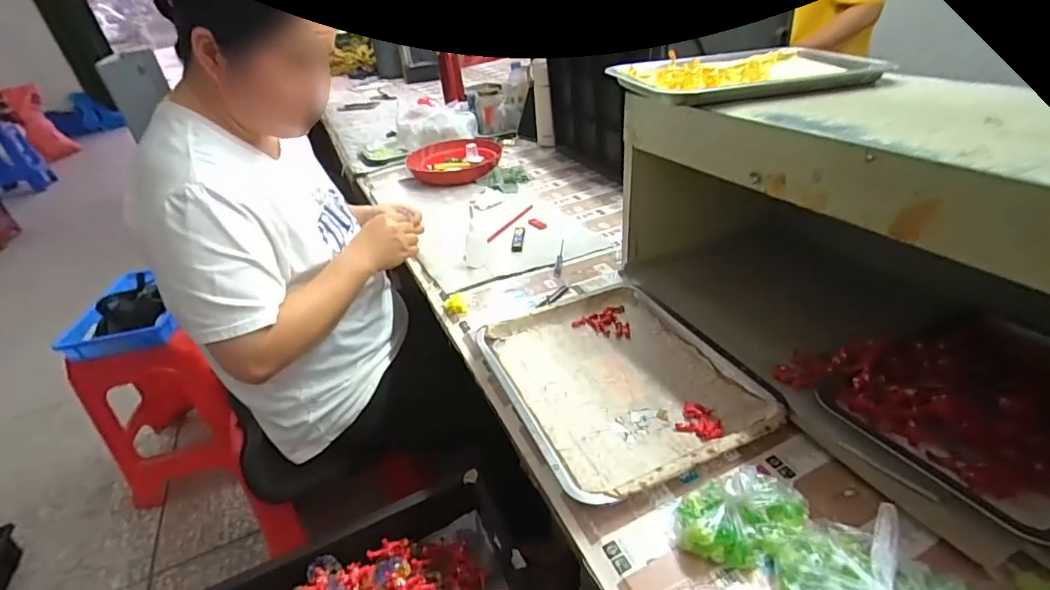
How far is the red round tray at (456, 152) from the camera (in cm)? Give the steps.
Opposite edges: (405, 165), (501, 156)
Physical size: about 25.3 cm
Apparent size = sqrt((501 - 405)^2 + (165 - 156)^2) = 96 px
Focal length: about 500 px
Depth = focal length * physical size / apparent size = 500 * 25.3 / 96 = 131.8 cm
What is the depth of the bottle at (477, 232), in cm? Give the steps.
Opposite edges: (473, 205), (470, 267)
Physical size: about 10.8 cm
Apparent size = sqrt((473 - 470)^2 + (267 - 205)^2) = 62 px
Depth = focal length * physical size / apparent size = 500 * 10.8 / 62 = 87.1 cm
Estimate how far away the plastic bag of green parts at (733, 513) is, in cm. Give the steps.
Opposite edges: (673, 518), (809, 518)
Physical size: about 11.7 cm
Apparent size = 809 - 673 = 136 px
Depth = focal length * physical size / apparent size = 500 * 11.7 / 136 = 43.0 cm
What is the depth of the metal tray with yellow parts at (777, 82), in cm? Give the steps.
Opposite edges: (623, 88), (887, 61)
Physical size: about 35.6 cm
Apparent size = sqrt((887 - 623)^2 + (88 - 61)^2) = 265 px
Depth = focal length * physical size / apparent size = 500 * 35.6 / 265 = 67.2 cm
